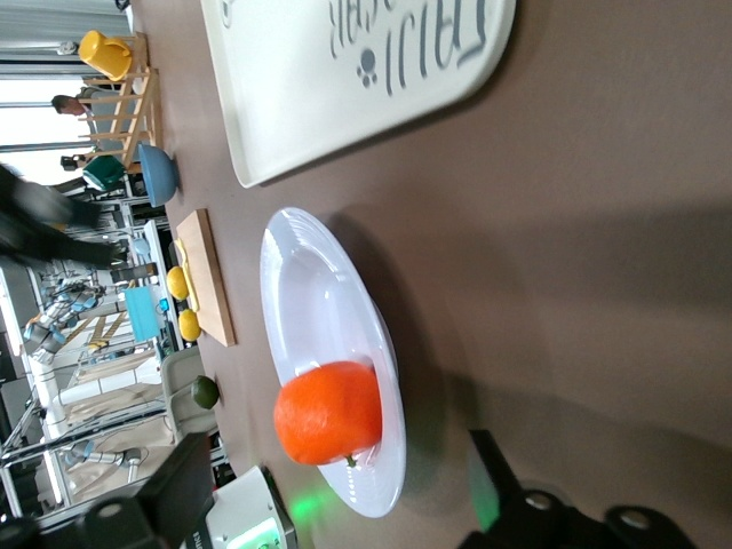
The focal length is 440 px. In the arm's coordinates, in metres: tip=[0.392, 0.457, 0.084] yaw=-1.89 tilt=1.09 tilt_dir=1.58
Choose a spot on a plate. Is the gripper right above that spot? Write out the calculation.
Plate: pixel (321, 315)
Spot straight below the gripper: (503, 370)
Error right in the picture ≈ -0.179 m
Error up in the picture ≈ -0.051 m, ignoring height (the point only appears above the landing spot because of the viewpoint)
Picture right, in the arm's axes = (cos(yaw), sin(yaw)) = (cos(-1.89), sin(-1.89)) = (-0.314, -0.949)
Picture up, in the arm's axes = (-sin(yaw), cos(yaw)) = (0.949, -0.314)
Move = error right · picture right + error up · picture up = -0.179 · (-0.314, -0.949) + (-0.051) · (0.949, -0.314) = (0.008, 0.186) m
New position = tip + move = (0.392, 0.457) + (0.008, 0.186) = (0.400, 0.643) m
Distance to move = √(0.008² + 0.186²) = 0.186 m
Lined up (within 0.02 m)? 0.186 ≥ 0.02, so no
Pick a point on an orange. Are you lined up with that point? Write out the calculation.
Orange: pixel (328, 406)
Spot straight below the gripper: (503, 370)
Error right in the picture ≈ -0.076 m
Error up in the picture ≈ -0.051 m
Picture right, in the arm's axes = (cos(yaw), sin(yaw)) = (cos(-1.89), sin(-1.89)) = (-0.314, -0.949)
Picture up, in the arm's axes = (-sin(yaw), cos(yaw)) = (0.949, -0.314)
Move = error right · picture right + error up · picture up = -0.076 · (-0.314, -0.949) + (-0.051) · (0.949, -0.314) = (-0.025, 0.088) m
New position = tip + move = (0.392, 0.457) + (-0.025, 0.088) = (0.367, 0.545) m
Distance to move = √((-0.025)² + 0.088²) = 0.091 m
Lined up (within 0.02 m)? 0.091 ≥ 0.02, so no
